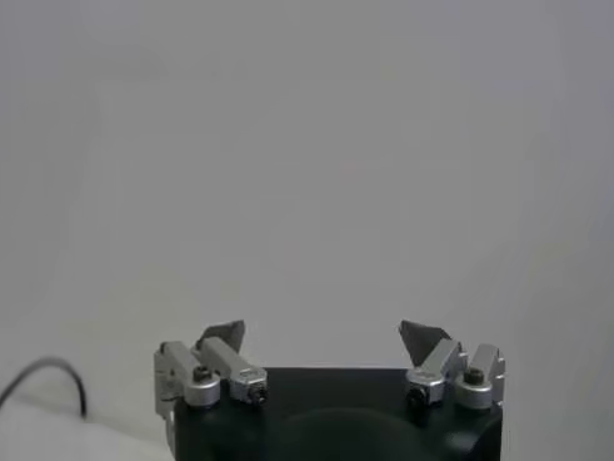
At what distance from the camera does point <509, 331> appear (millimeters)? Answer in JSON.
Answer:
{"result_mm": 415}
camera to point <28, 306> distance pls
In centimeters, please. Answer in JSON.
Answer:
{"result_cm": 56.4}
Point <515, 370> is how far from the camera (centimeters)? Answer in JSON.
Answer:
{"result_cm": 41.8}
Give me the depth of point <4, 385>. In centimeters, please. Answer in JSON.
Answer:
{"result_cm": 58.4}
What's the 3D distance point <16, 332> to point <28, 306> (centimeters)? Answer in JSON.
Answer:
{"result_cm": 4.5}
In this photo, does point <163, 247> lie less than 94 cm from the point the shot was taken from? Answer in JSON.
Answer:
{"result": true}
